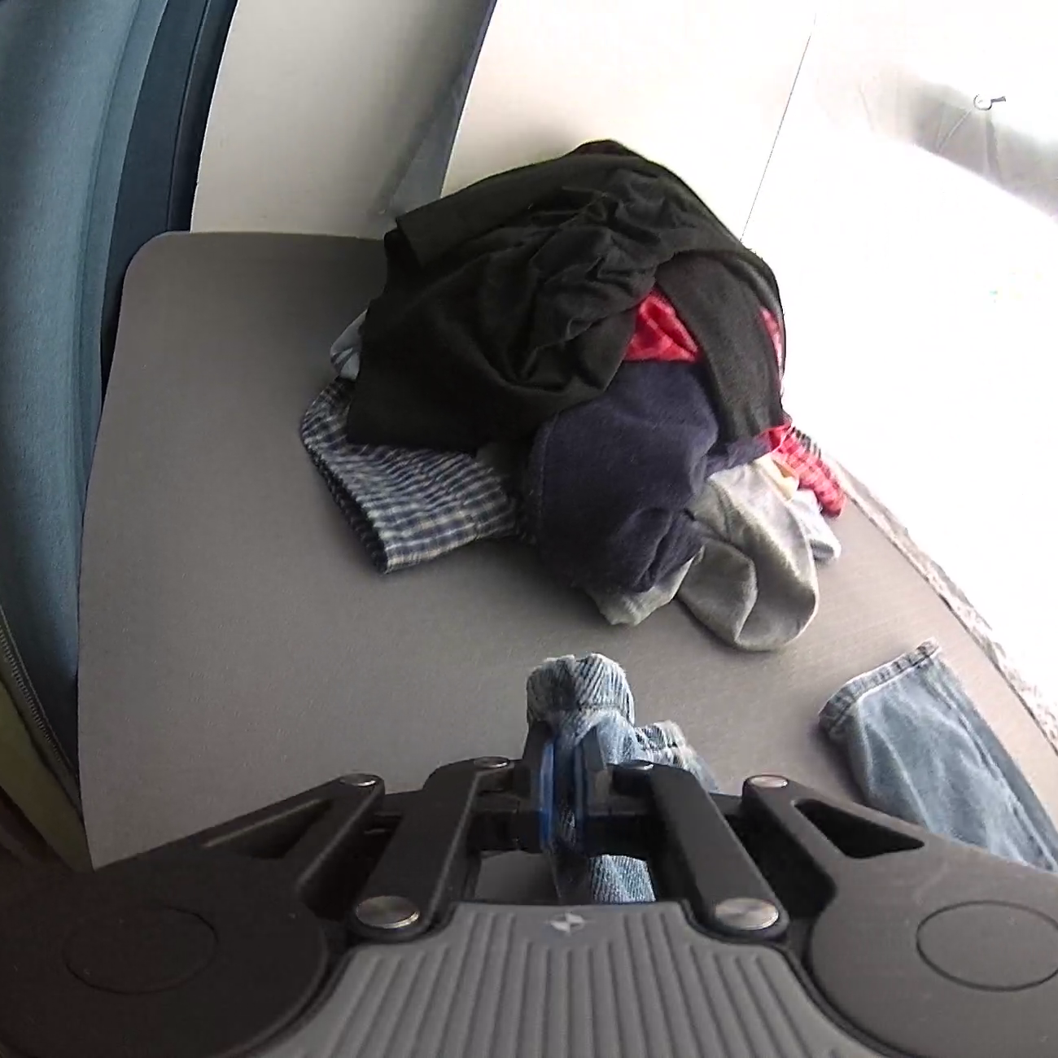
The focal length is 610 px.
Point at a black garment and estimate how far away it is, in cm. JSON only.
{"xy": [500, 321], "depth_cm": 36.3}
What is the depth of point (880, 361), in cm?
61.8
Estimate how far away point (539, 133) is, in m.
0.423
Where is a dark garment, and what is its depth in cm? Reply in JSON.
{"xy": [618, 468], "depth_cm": 33.3}
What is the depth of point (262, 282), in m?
0.490
